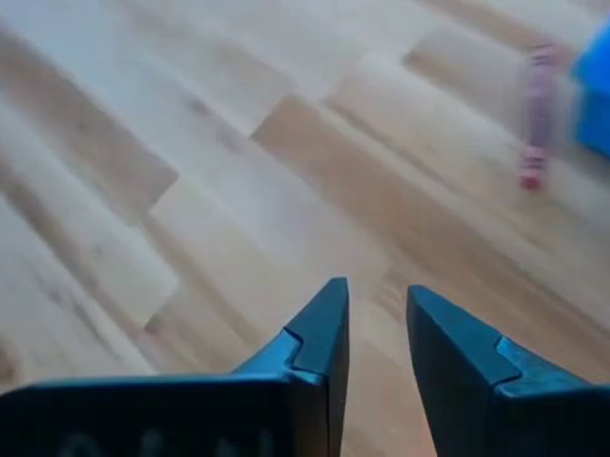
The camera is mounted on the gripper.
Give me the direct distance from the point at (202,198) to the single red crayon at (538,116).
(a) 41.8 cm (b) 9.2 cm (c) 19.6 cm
c
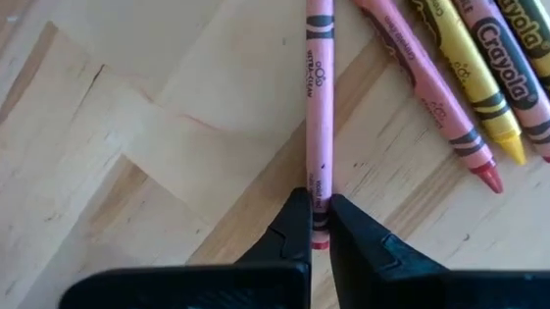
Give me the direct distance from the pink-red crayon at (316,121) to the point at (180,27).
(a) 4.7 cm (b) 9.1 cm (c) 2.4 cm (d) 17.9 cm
a
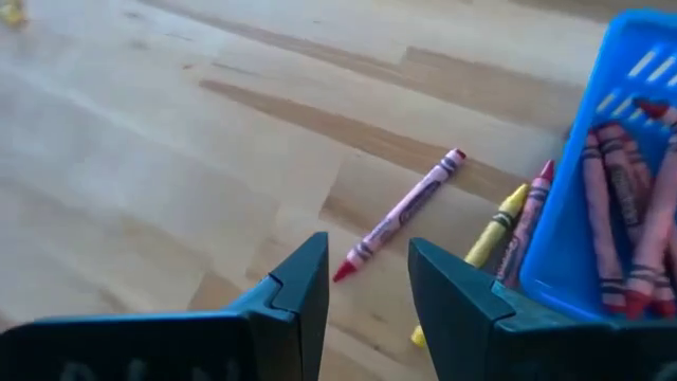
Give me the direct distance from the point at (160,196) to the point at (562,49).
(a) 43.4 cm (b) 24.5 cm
b
